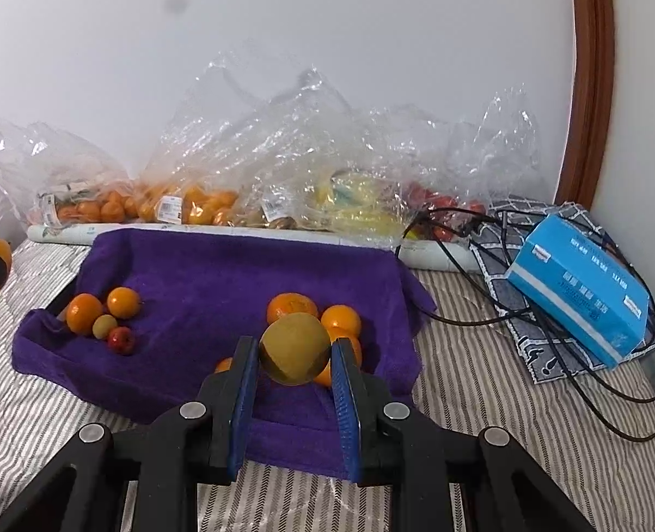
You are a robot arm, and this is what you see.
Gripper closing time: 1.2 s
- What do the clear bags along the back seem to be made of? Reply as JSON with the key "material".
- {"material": "plastic"}
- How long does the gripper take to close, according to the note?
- The gripper takes 1.2 s to close.
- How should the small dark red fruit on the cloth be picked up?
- Close the fingers gently around its sides so it doesn't get squashed or roll away.
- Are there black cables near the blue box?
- Yes, several black cables run beside and under the blue box.
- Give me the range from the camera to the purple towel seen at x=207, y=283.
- 33.6 centimetres
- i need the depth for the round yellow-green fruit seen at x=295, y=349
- 11.5 centimetres
